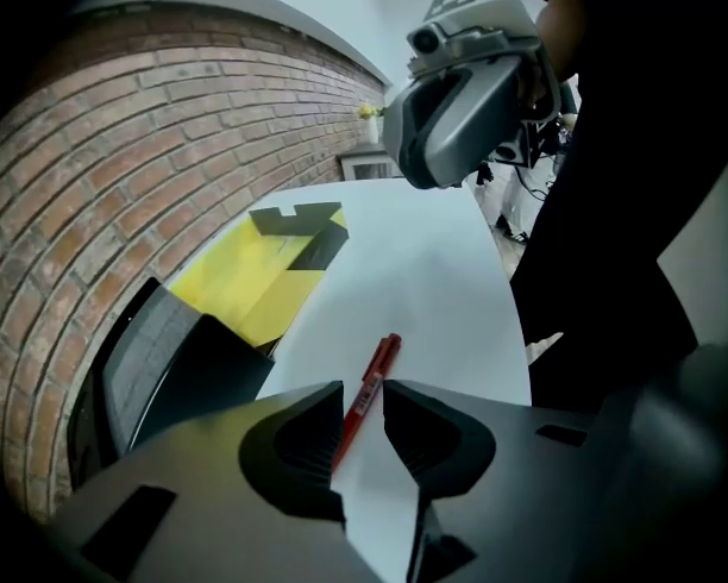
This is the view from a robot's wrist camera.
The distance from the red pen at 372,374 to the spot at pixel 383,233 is 7.5 inches.
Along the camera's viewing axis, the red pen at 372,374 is 4.7 inches out.
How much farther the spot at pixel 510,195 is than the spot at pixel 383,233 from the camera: 37.5 inches.
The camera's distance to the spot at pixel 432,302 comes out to 6.3 inches.
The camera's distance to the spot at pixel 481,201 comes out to 60.7 inches.
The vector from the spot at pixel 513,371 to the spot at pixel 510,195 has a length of 71.8 inches.
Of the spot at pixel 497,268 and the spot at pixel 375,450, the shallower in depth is the spot at pixel 375,450.
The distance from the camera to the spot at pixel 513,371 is 4.2 inches.
